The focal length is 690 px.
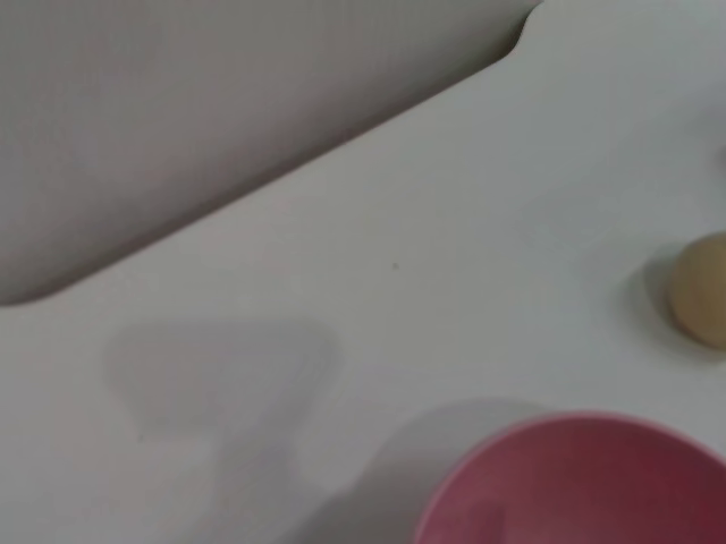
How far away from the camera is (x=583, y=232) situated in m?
0.372

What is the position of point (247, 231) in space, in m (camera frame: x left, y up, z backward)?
(0.056, 0.023, -0.362)

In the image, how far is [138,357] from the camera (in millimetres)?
323

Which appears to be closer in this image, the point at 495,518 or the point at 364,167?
the point at 495,518

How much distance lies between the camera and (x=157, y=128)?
1.063ft

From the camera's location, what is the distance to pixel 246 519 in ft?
0.955

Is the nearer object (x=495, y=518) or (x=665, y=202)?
(x=495, y=518)

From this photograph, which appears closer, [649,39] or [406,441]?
[406,441]

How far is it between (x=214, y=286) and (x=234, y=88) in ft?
0.318

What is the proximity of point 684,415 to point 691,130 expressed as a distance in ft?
0.592

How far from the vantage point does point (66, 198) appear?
0.323 m

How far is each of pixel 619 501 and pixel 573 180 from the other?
18.1 centimetres

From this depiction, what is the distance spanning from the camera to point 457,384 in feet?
1.066

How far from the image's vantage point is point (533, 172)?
391 mm

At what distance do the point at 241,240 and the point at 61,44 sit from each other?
0.130 meters

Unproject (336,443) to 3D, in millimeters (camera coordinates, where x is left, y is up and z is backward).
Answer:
(9, -75, -308)

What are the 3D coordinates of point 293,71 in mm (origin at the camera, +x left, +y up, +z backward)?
(32, 104, -353)

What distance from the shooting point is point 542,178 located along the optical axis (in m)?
0.389

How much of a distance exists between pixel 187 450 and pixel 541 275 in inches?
7.60

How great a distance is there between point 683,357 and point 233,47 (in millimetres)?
259

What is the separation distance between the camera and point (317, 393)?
1.047 feet
